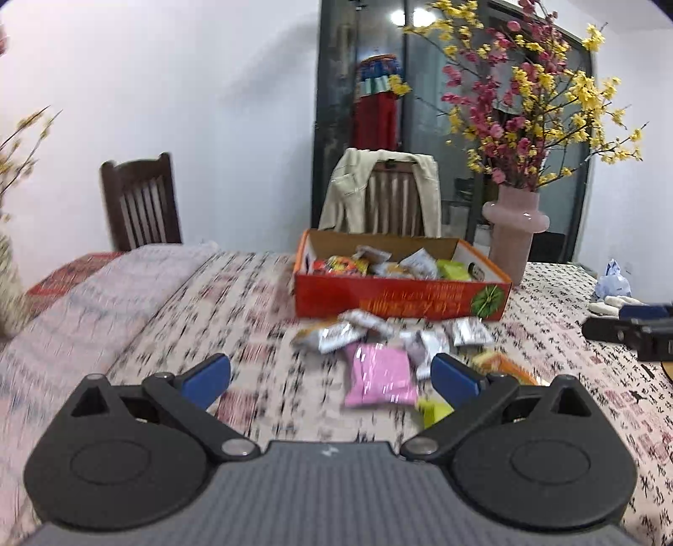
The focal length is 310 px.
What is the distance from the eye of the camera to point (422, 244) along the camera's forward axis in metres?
0.61

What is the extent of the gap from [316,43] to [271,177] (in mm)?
900

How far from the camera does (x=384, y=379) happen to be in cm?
29.4

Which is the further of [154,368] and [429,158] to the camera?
[429,158]

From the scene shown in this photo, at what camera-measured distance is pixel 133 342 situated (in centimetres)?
34.2

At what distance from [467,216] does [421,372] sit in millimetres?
2071

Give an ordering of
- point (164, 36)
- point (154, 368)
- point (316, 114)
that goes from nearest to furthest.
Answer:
point (154, 368) → point (164, 36) → point (316, 114)

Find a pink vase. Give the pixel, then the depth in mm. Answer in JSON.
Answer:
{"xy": [512, 234], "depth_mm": 531}

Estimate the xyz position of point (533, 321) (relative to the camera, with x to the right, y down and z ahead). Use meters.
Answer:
(0.334, 0.070, 0.436)

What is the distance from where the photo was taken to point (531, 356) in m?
0.35

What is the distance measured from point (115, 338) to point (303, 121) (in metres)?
1.69

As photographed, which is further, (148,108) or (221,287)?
(148,108)

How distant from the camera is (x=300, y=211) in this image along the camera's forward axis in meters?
1.86

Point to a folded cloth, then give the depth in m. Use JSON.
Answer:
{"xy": [104, 295], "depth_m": 0.421}

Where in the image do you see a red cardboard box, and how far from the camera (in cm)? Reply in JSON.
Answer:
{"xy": [400, 297], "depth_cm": 41.4}

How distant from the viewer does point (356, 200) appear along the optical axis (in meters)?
1.23

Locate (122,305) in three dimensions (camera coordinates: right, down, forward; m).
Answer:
(-0.316, 0.040, 0.399)

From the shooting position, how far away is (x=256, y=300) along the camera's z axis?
0.47m

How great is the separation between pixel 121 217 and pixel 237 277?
1.677 feet

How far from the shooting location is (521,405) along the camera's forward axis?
0.08m
